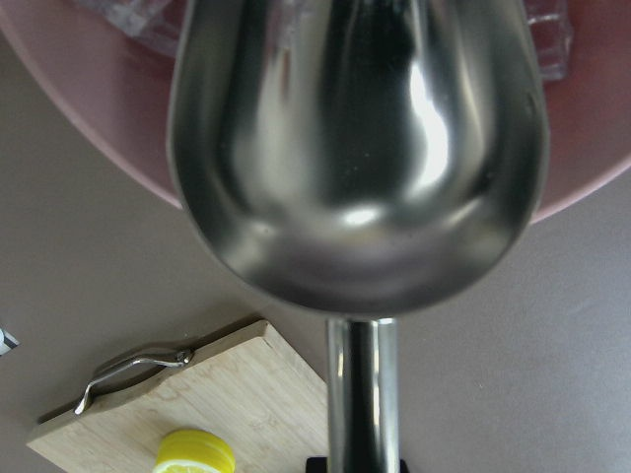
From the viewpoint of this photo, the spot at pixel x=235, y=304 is 29 centimetres away.
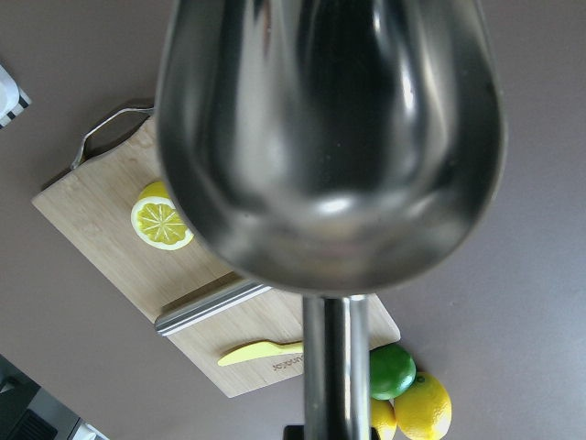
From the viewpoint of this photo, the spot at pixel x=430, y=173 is 12 centimetres away.
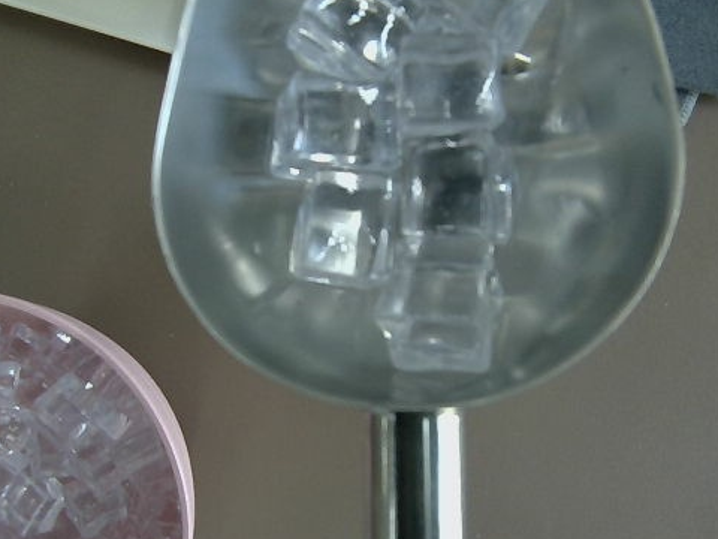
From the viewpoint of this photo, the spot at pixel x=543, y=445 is 37 centimetres away.
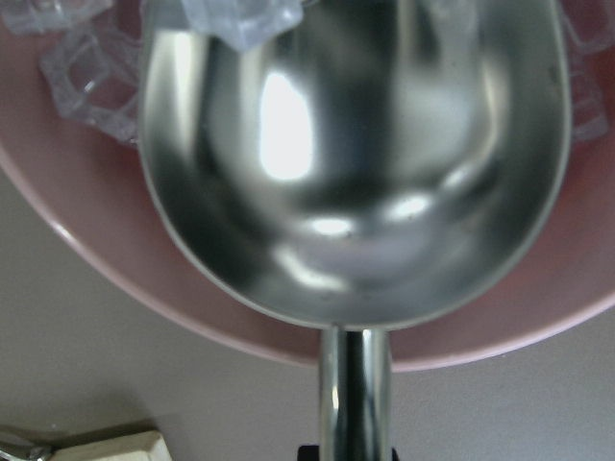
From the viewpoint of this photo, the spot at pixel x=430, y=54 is 12 centimetres away.
